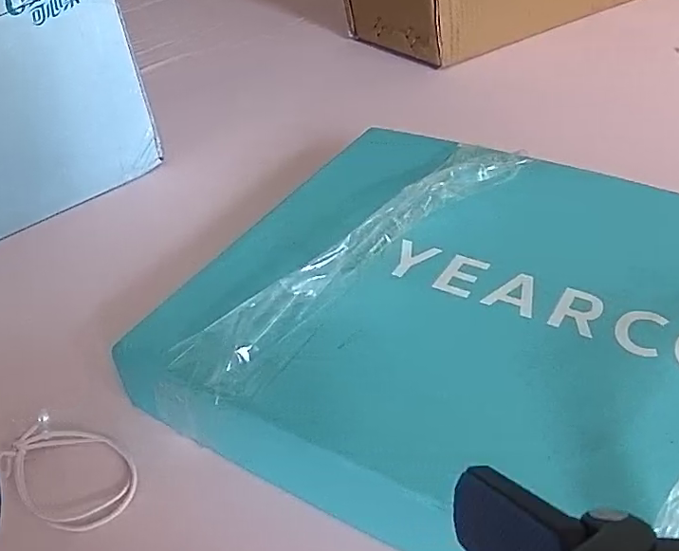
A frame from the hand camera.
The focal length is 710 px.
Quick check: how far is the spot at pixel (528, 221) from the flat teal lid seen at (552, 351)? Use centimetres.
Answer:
It's about 7.8 cm.
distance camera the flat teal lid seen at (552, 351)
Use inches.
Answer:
9.3 in from the camera.
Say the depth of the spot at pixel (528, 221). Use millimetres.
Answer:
Around 297 mm.
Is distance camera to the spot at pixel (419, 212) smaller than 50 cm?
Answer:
yep
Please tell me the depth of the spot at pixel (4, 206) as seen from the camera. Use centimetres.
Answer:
Its depth is about 40.0 cm.
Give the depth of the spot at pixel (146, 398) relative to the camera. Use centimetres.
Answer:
The spot at pixel (146, 398) sits about 27.2 cm away.
